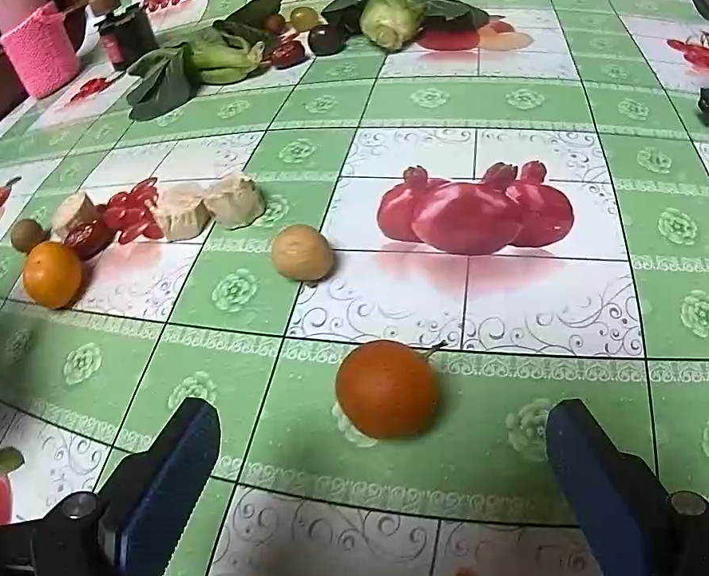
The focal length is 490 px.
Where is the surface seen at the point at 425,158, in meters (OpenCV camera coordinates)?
(0.036, -0.066, 0.244)

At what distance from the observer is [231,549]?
0.14m

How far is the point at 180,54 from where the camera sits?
13.00 inches

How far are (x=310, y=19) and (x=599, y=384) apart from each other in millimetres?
385

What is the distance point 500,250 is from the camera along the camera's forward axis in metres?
0.20

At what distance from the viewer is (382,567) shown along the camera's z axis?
127 millimetres

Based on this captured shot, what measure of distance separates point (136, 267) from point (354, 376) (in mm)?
148

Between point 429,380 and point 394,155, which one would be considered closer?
point 429,380

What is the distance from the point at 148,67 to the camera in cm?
37.4

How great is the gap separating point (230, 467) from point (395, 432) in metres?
0.06

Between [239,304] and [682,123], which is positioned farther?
[682,123]

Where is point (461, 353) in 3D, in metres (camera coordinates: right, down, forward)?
(0.038, 0.023, 0.170)

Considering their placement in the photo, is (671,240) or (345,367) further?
(671,240)

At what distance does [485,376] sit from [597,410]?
0.133 ft

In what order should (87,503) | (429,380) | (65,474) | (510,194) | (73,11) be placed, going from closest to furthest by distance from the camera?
(87,503), (429,380), (65,474), (510,194), (73,11)

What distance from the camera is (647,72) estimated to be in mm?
270

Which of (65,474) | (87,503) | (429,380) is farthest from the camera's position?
(65,474)

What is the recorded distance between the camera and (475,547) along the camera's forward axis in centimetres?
12.6

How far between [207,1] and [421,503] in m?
0.59

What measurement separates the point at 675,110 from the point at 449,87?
145 millimetres

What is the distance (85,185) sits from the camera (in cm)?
30.2

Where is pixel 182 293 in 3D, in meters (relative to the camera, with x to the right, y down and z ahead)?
(-0.079, 0.003, 0.216)

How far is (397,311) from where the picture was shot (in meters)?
0.19
